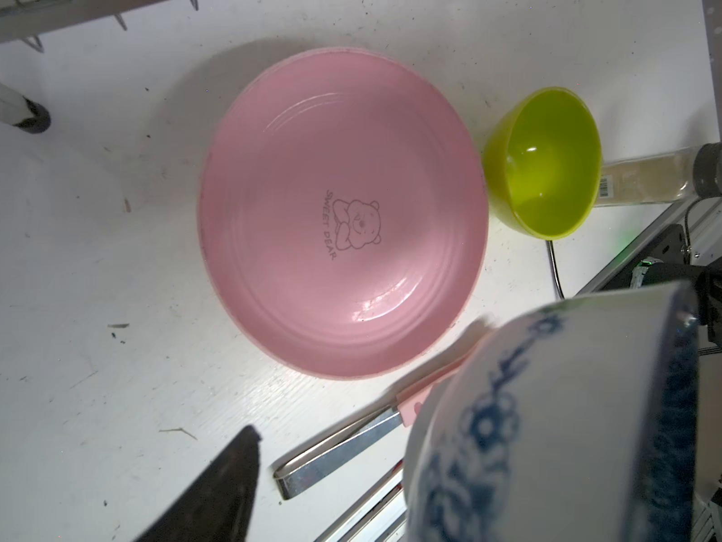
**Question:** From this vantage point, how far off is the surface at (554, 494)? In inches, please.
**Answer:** 1.4 in

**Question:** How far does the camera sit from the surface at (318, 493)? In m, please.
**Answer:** 0.265 m

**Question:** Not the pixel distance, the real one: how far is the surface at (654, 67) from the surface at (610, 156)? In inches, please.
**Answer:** 4.9 in

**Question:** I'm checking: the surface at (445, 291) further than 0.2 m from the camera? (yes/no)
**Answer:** yes

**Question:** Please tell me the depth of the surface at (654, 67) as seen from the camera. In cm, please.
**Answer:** 35.1 cm

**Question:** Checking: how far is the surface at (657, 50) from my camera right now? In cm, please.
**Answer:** 35.0 cm

